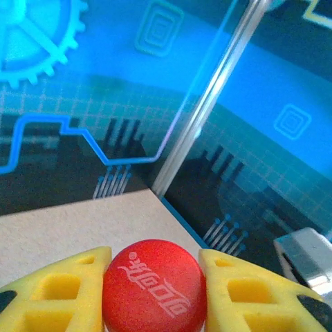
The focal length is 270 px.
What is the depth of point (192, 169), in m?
0.946
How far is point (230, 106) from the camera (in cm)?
82.4
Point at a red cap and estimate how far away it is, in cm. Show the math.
Position in the image: (152, 289)
Opposite edges: (103, 285), (205, 285)
Size in pixels = 205 - 103 = 102 px
Physical size ≈ 2.8 cm
Distance from the camera = focal length · physical size / size in pixels = 270 · 2.8 / 102 = 7.4 cm
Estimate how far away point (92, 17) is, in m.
0.514
